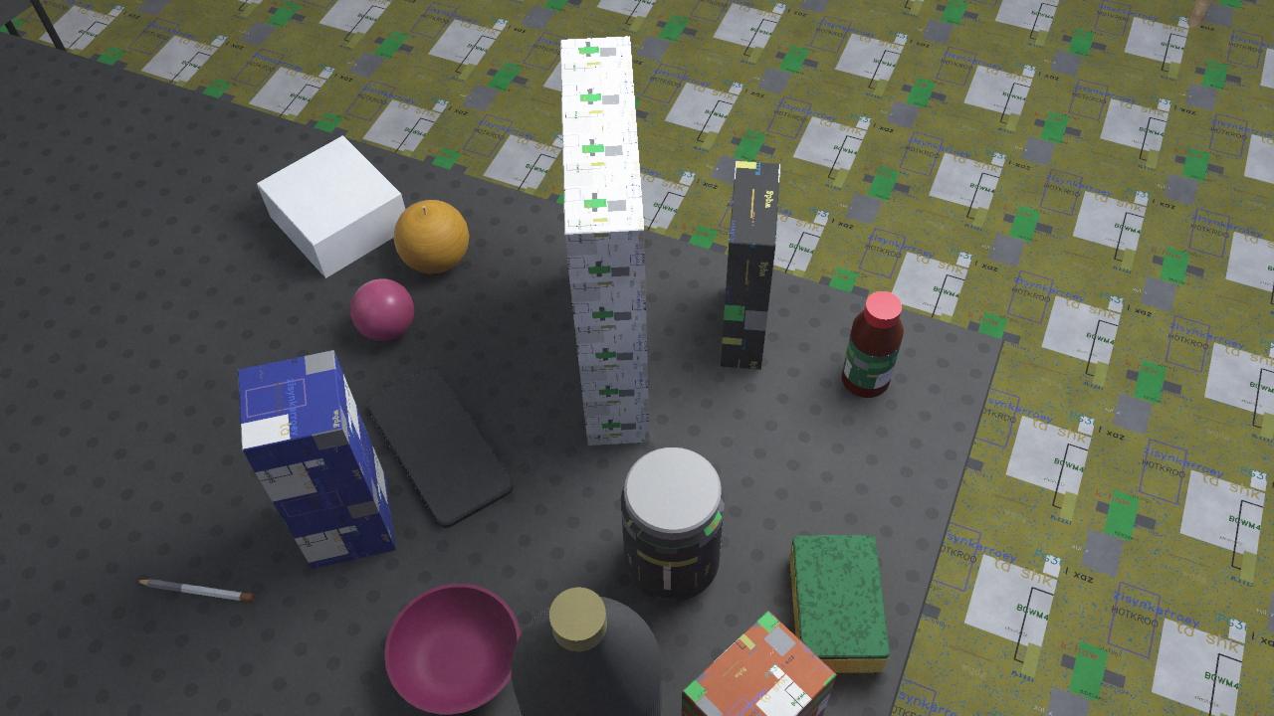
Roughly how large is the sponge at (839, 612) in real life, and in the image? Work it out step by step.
True span ~ 10.7 cm
Edges: (834, 535), (844, 671)
Apparent span = sqrt((844 - 834)**2 + (671 - 535)**2) = 136 px
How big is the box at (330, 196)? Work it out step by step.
True span ~ 11.8 cm
Edges: (306, 156), (365, 254)
Apparent span = sqrt((365 - 306)**2 + (254 - 156)**2) = 114 px
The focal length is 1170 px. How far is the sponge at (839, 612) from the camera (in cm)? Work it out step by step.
Depth = focal length * true span / apparent span = 1170 * 10.7 / 136 = 92.1 cm
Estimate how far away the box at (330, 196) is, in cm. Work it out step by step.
Depth = focal length * true span / apparent span = 1170 * 11.8 / 114 = 121.1 cm
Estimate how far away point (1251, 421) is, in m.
1.872
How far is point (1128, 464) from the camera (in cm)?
183.1
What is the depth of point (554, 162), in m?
2.230
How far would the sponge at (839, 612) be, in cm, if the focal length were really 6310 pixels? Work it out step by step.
Depth = focal length * true span / apparent span = 6310 * 10.7 / 136 = 496.4 cm
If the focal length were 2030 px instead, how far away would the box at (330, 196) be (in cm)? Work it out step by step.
Depth = focal length * true span / apparent span = 2030 * 11.8 / 114 = 210.1 cm
